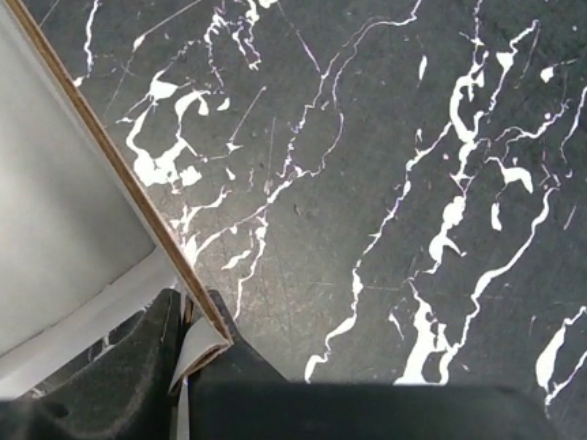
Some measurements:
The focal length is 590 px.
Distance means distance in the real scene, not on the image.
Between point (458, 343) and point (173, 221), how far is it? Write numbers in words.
thirteen centimetres
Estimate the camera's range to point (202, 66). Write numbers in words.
twenty-two centimetres
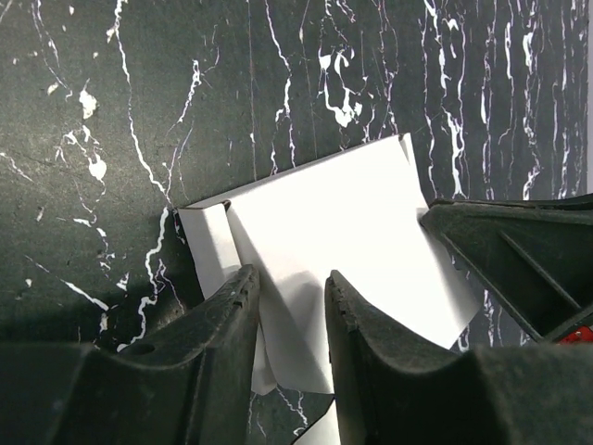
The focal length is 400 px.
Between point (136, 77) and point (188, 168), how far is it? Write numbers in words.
four centimetres
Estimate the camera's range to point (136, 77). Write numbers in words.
fifteen centimetres
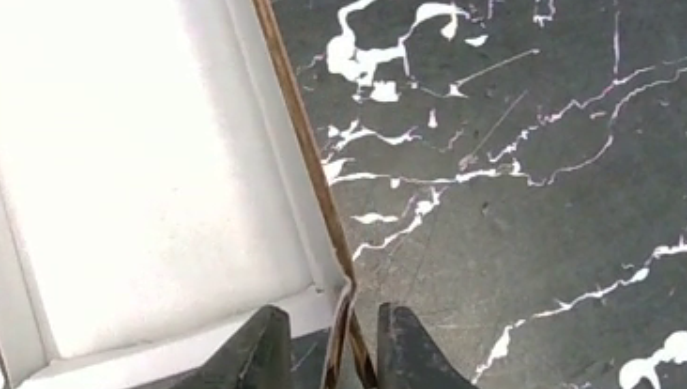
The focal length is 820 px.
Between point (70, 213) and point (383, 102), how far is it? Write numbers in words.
nine centimetres
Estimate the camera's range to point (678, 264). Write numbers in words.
twenty-three centimetres
